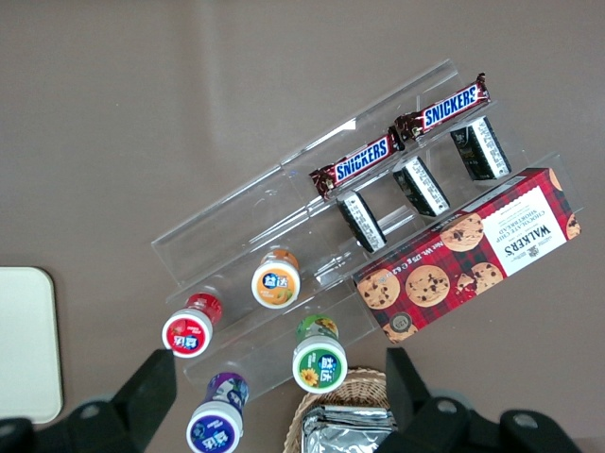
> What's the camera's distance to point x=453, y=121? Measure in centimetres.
Roughly 45.3 centimetres.
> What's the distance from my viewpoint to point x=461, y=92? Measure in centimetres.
The depth is 44.8 centimetres.
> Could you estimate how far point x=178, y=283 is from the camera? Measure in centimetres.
About 59.2 centimetres from the camera.
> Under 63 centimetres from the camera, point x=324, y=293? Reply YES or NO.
YES.
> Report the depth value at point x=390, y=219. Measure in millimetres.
It's roughly 591 millimetres from the lens.
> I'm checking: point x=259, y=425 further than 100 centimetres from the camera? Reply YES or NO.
NO.
